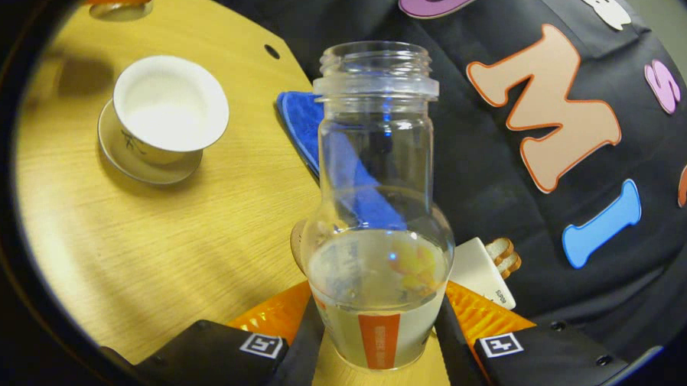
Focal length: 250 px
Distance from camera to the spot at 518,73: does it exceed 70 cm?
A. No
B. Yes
A
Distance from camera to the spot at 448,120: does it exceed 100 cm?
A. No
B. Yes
A
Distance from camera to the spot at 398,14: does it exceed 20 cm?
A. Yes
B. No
A
